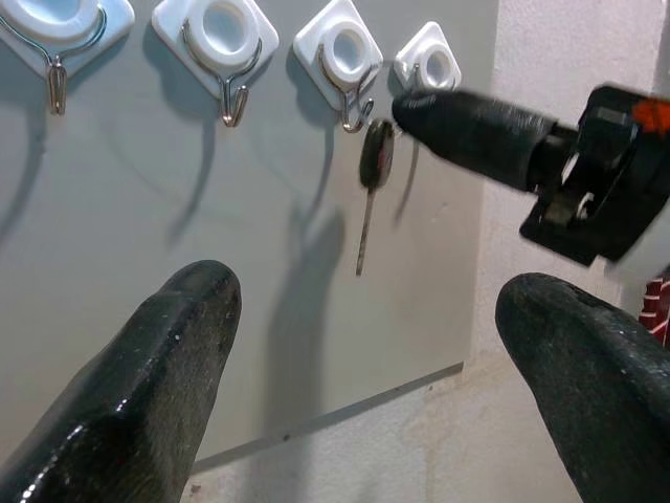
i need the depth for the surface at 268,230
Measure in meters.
0.210 meters
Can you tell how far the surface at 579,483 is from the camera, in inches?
2.9 inches
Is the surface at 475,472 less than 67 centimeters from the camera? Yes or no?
Yes
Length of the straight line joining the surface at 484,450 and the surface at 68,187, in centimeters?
37.0 centimeters
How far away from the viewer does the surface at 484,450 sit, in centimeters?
37.1 centimeters
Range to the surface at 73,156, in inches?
6.2 inches
